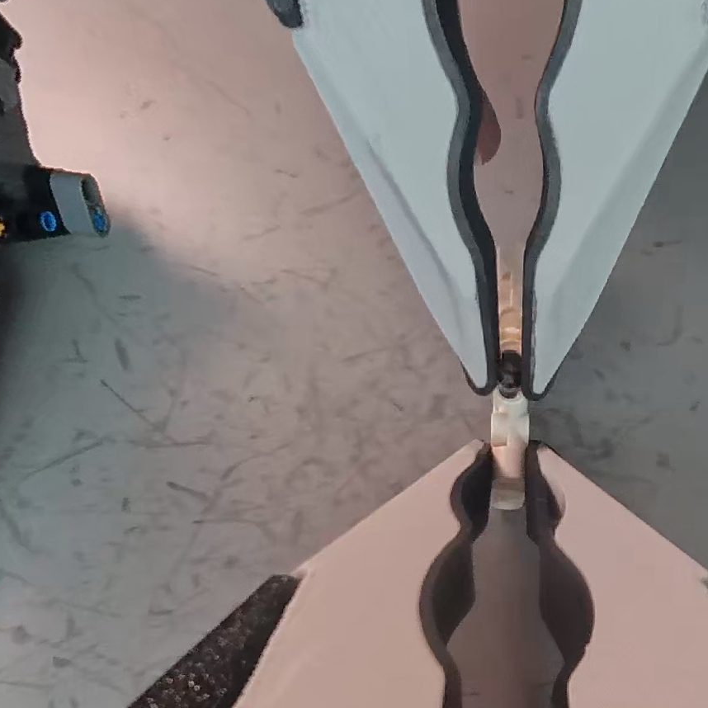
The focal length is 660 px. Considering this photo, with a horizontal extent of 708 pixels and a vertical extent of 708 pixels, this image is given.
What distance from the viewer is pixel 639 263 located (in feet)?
0.572

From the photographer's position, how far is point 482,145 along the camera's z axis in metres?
0.190

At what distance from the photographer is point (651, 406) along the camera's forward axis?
15.5cm

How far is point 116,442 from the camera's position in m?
0.180

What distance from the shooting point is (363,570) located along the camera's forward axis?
0.315ft

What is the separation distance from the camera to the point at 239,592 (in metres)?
0.155

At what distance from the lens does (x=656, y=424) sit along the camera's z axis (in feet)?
0.499

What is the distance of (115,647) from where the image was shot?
6.09 inches

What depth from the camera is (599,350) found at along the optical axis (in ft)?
0.542
